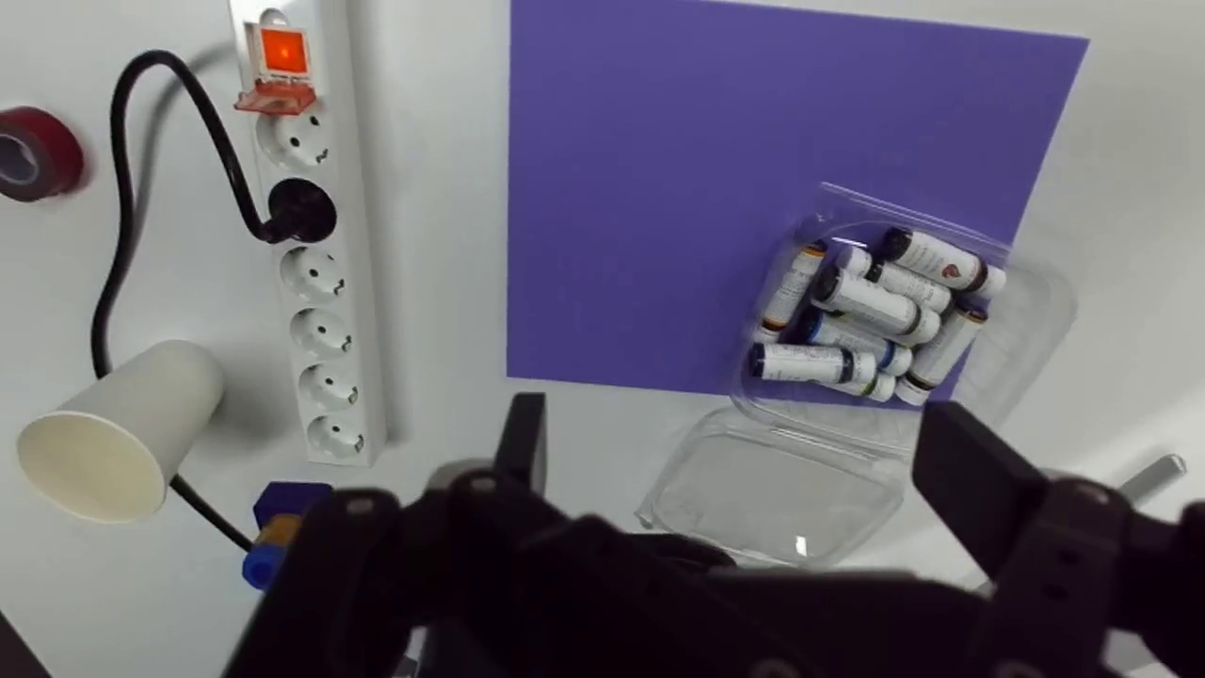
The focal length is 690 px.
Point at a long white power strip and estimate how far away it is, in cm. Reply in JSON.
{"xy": [315, 303], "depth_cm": 44.1}
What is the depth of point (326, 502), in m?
0.108
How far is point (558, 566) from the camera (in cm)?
8.9
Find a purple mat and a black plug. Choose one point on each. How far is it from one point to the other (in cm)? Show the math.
Purple mat: pixel (640, 189), depth ~ 43.9 cm
Black plug: pixel (303, 209), depth ~ 40.1 cm
Gap in the image plane ~ 19.8 cm
Depth gap = 43.9 - 40.1 = 3.8 cm
Total distance = sqrt(gap in the image plane**2 + depth gap**2) = sqrt(19.8**2 + 3.8**2) = 20.2 cm
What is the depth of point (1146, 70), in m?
0.401
